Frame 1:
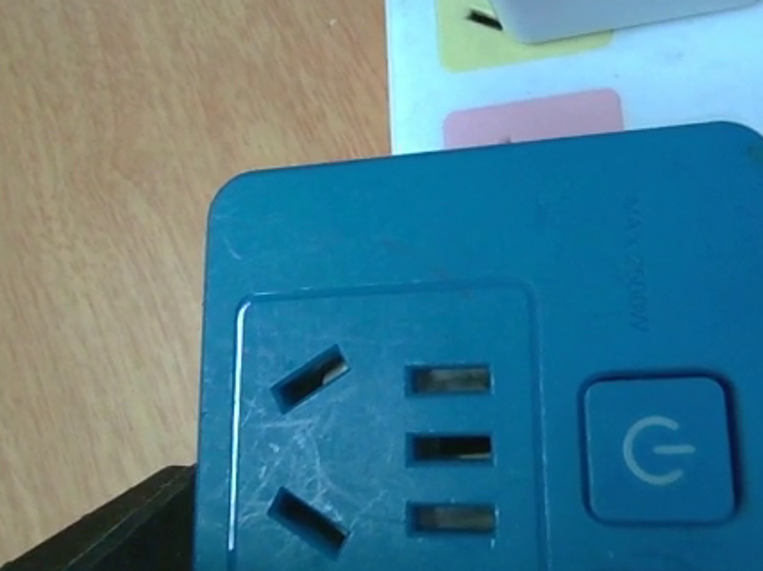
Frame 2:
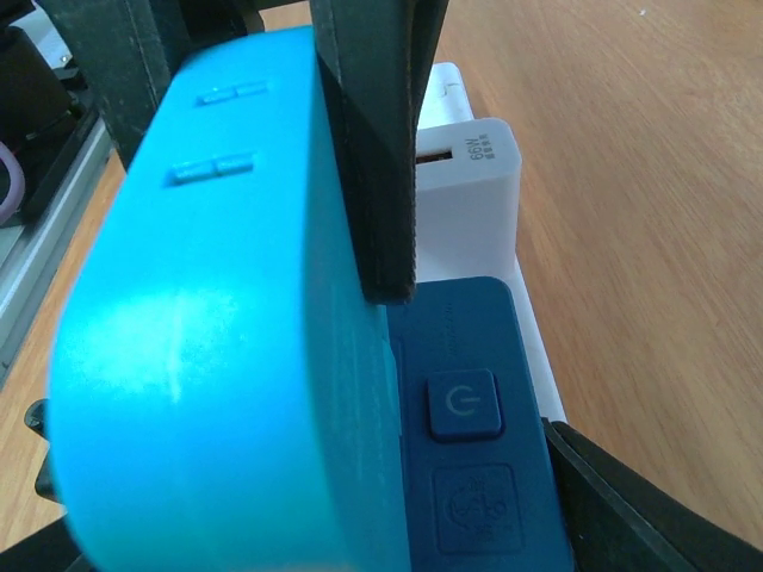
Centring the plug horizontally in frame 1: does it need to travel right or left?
left
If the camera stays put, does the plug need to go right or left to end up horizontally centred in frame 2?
right
